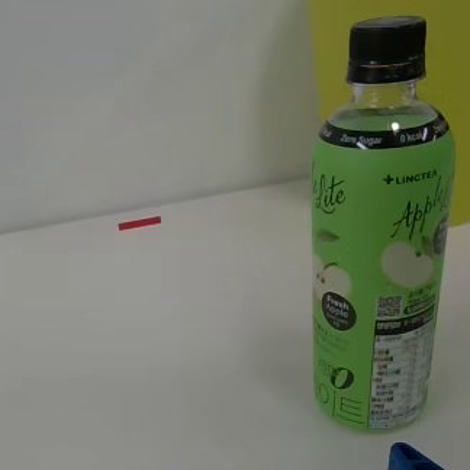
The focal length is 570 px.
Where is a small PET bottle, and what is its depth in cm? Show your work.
Pixel: (383, 240)
Edges: (312, 224), (448, 224)
Apparent size = 448 - 312 = 136 px
Physical size ≈ 6.1 cm
Distance = focal length · physical size / apparent size = 570 · 6.1 / 136 = 25.6 cm
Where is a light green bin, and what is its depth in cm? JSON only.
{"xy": [446, 39], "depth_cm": 41.3}
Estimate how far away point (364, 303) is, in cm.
27.4
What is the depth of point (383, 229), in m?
0.251
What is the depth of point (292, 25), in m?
0.566
